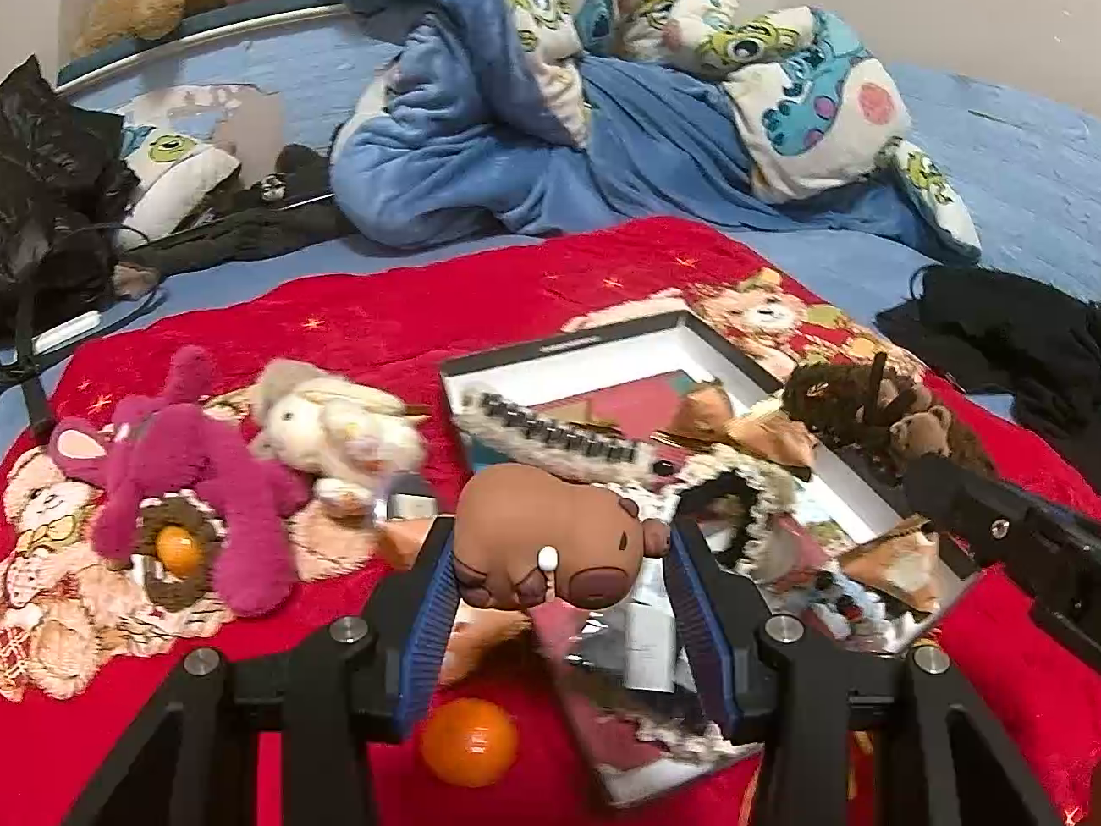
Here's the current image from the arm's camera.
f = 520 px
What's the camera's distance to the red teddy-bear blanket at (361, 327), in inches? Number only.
19.7
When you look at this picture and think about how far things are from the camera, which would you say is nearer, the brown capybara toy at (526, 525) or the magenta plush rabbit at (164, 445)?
brown capybara toy
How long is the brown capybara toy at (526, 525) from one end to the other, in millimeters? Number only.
47
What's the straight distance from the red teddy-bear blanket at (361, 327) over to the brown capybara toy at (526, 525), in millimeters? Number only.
454
